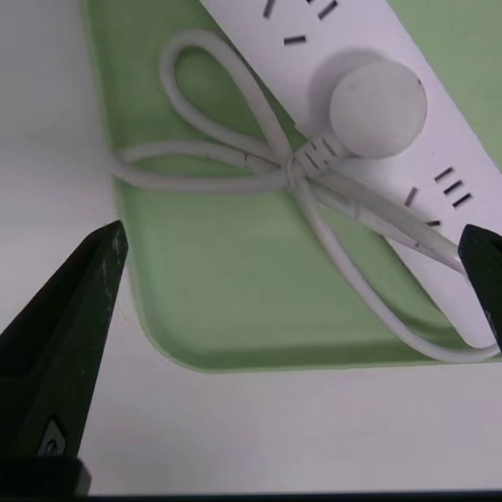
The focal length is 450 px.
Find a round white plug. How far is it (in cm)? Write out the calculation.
Position in the image: (377, 108)
Edge pixels: (328, 112), (427, 107)
Size in pixels = sqrt((427 - 328)^2 + (112 - 107)^2) = 99 px
Physical size ≈ 3.1 cm
Depth = focal length * physical size / size in pixels = 450 * 3.1 / 99 = 14.1 cm
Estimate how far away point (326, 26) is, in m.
0.150
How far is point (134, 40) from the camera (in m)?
0.183
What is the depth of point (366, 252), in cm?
21.0
